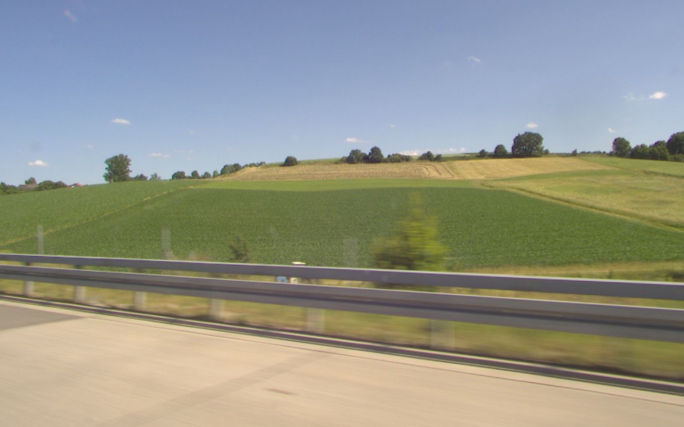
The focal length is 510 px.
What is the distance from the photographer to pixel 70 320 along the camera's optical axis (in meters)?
8.52

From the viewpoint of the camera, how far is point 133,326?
316 inches

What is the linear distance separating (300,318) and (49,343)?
11.7 ft

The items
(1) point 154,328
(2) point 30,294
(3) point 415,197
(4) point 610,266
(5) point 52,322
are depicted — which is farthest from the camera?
(4) point 610,266

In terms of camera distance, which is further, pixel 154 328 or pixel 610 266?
pixel 610 266

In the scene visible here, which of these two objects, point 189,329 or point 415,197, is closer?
point 189,329

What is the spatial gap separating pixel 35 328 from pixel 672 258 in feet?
249

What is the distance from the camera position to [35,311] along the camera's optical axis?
30.7 ft

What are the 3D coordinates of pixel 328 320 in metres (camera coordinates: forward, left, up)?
(8.05, 0.21, -1.63)

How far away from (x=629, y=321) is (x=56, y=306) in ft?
33.4

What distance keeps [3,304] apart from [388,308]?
8.38 meters

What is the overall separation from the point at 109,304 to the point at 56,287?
369 centimetres

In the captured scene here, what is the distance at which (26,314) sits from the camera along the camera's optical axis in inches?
356

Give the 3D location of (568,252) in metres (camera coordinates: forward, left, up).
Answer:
(75.60, -33.83, -5.64)

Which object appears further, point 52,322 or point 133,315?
point 133,315

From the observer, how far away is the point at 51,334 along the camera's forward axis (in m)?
7.41

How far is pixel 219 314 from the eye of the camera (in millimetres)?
8475

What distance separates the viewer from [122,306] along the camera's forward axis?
9.92m

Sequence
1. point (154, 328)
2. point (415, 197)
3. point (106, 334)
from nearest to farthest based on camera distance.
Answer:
point (106, 334)
point (154, 328)
point (415, 197)

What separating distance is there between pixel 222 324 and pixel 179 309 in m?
1.60

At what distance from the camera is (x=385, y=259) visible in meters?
13.2

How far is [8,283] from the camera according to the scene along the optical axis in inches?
539

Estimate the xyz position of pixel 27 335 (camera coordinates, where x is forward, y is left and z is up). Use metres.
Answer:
(7.34, 4.50, -1.68)
